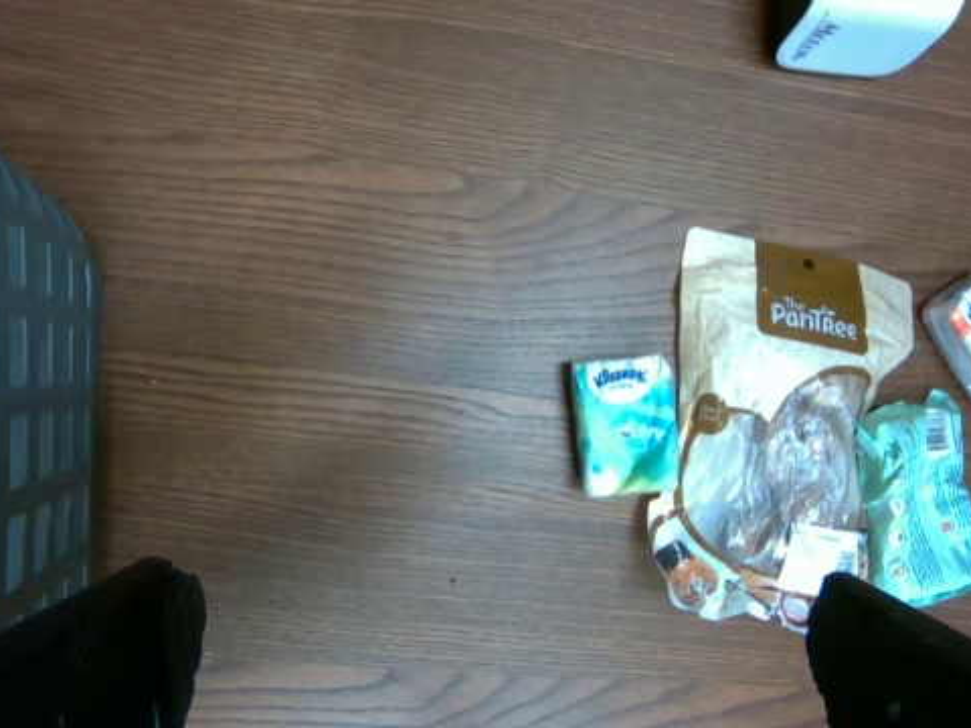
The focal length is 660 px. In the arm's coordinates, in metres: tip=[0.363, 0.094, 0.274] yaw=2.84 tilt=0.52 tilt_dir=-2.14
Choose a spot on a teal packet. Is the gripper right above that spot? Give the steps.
Teal packet: at (929, 567)
Spot straight below the gripper: (420, 446)
Error right in the image ≈ 0.299 m
Error up in the image ≈ -0.069 m
Image right, in the arm's axes = (cos(yaw), sin(yaw)) = (cos(2.84), sin(2.84)) = (-0.955, 0.297)
Image up, in the arm's axes = (-sin(yaw), cos(yaw)) = (-0.297, -0.955)
Move = error right * image right + error up * image up = 0.299 * (-0.955, 0.297) + (-0.069) * (-0.297, -0.955) = (-0.265, 0.155) m
Target = tip + move = (0.363, 0.094) + (-0.265, 0.155) = (0.098, 0.249) m
Length of the move = sqrt((-0.265)^2 + 0.155^2) = 0.307 m
Lined up (within 0.02 m)? 0.307 >= 0.02, so no
